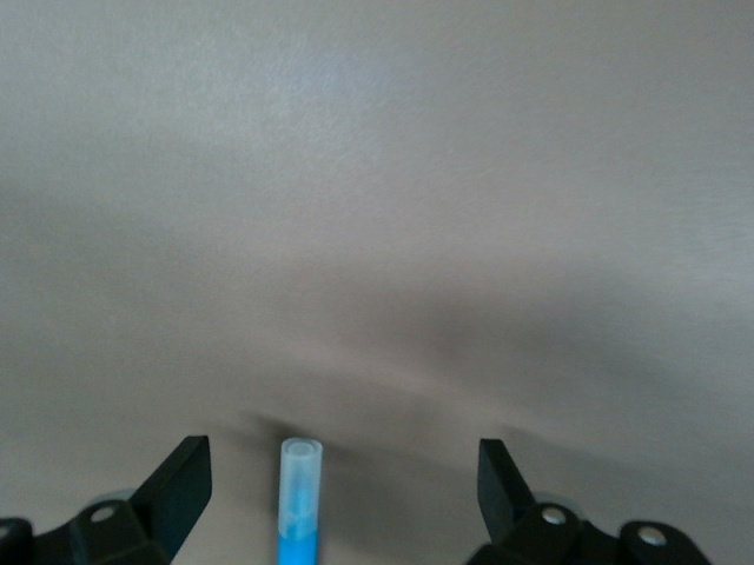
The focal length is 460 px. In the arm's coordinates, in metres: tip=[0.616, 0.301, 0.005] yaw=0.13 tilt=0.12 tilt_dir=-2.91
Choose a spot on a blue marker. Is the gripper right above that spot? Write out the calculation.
Blue marker: at (298, 500)
Spot straight below the gripper: (354, 436)
Gap right in the image ≈ -0.020 m
Gap up in the image ≈ -0.024 m
Image right, in the arm's axes = (cos(yaw), sin(yaw)) = (cos(0.13), sin(0.13)) = (0.992, 0.130)
Image up, in the arm's axes = (-sin(yaw), cos(yaw)) = (-0.130, 0.992)
Move = gap right × image right + gap up × image up = -0.020 × (0.992, 0.130) + (-0.024) × (-0.130, 0.992) = (-0.017, -0.026) m
New position = tip + move = (0.616, 0.301) + (-0.017, -0.026) = (0.599, 0.275) m
Distance to move = √((-0.017)² + (-0.026)²) = 0.031 m
Lined up (within 0.02 m)? 0.031 ≥ 0.02, so no
